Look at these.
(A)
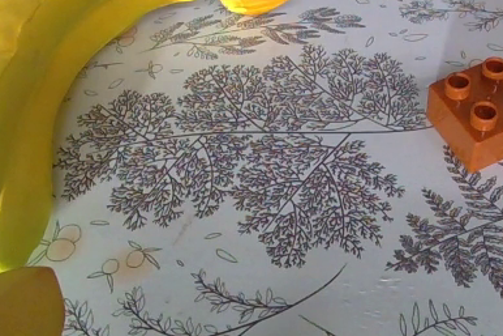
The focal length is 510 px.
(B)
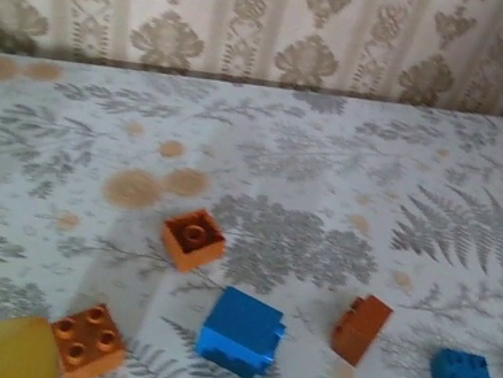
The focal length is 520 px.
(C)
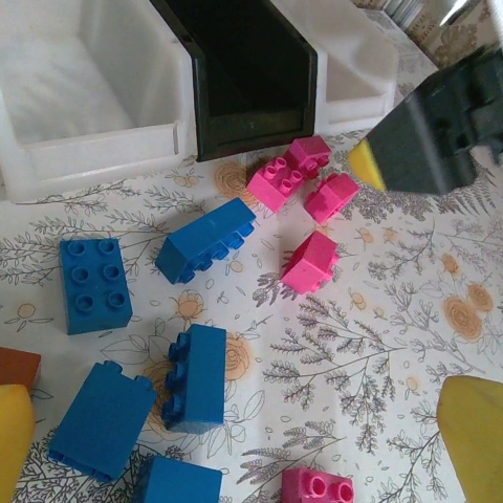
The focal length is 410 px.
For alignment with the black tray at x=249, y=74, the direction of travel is right.
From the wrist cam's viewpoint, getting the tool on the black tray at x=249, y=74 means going up.
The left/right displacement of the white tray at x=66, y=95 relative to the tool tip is 12.2 cm to the left.
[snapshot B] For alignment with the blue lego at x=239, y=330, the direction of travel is left.
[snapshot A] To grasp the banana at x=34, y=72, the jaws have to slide left.
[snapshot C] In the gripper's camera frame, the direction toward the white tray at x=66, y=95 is up.
